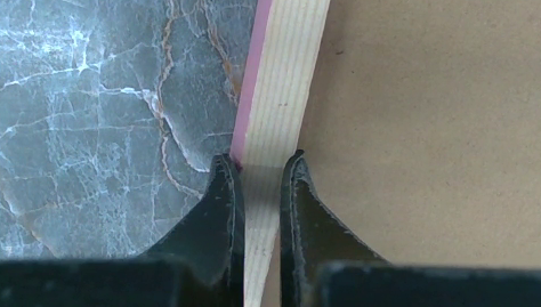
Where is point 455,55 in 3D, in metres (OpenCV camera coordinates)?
(0.061, -0.032, 0.159)

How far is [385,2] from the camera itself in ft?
0.480

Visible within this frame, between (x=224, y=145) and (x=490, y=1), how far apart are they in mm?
96

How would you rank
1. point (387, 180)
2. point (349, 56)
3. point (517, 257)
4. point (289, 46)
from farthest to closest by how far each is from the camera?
point (517, 257), point (387, 180), point (349, 56), point (289, 46)

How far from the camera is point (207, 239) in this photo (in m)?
0.086

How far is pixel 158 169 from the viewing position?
6.17 inches

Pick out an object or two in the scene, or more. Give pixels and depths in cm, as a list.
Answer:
- fibreboard (532, 65): 16.6 cm

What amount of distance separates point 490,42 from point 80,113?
0.430 ft

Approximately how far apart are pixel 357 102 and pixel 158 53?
0.213ft

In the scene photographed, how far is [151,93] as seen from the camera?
5.73 inches

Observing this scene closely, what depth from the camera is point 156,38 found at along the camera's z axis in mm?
139

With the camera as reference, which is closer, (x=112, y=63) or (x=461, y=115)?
(x=112, y=63)

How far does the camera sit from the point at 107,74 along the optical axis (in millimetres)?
141

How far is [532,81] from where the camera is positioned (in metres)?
0.168

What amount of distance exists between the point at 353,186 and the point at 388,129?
24 millimetres

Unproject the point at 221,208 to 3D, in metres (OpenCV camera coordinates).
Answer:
(-0.010, 0.011, 0.102)

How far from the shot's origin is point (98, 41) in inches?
5.38

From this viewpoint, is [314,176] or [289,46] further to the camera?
[314,176]
